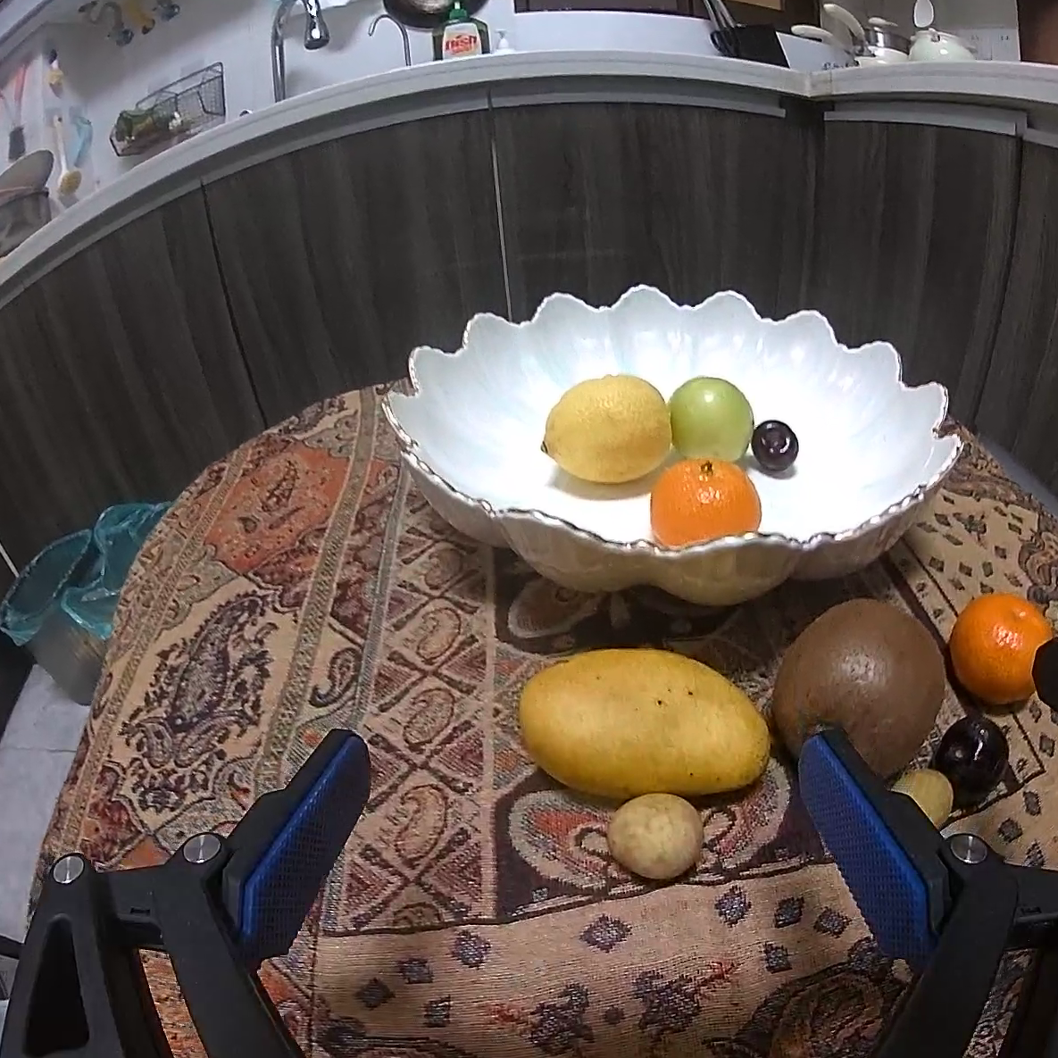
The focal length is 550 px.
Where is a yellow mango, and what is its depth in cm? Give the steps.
Pixel: (642, 722)
Edges: (518, 734), (761, 714)
Apparent size = √((761 − 518)² + (734 − 714)²) = 244 px
Actual size ≈ 7.2 cm
Distance from the camera = focal length × actual size / apparent size = 550 × 7.2 / 244 = 16.2 cm
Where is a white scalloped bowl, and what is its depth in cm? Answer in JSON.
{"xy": [456, 404], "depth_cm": 28.9}
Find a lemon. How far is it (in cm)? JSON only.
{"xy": [608, 426], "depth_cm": 24.3}
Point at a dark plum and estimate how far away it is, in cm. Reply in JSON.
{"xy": [773, 444], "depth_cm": 27.0}
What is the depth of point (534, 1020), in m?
0.111
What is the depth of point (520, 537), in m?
0.173
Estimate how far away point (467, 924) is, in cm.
13.2
